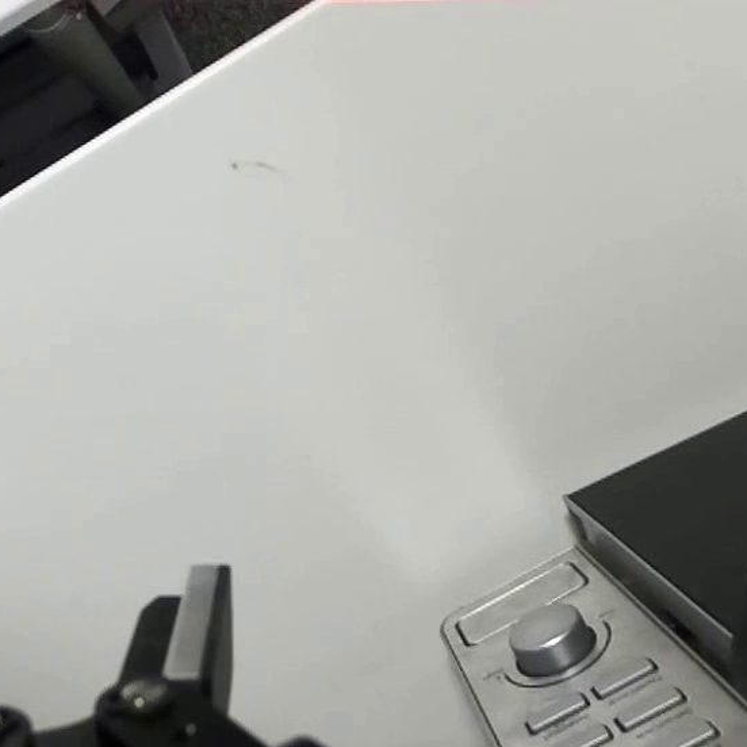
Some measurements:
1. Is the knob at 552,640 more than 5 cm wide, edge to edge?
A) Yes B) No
B
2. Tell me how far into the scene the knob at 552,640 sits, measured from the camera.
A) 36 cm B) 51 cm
A
